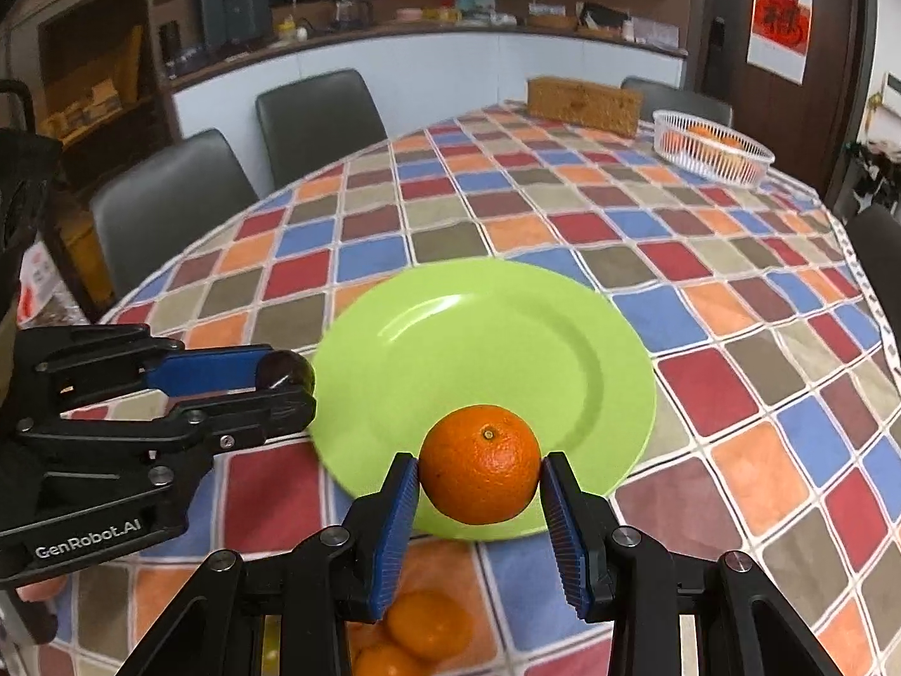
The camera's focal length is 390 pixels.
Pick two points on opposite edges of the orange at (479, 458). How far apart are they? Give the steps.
True span: about 3.8 cm
Edges: (479, 405), (479, 524)
Span in the image = 524 - 405 = 119 px
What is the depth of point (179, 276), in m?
0.37
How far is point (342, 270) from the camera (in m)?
0.35
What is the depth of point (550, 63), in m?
1.46
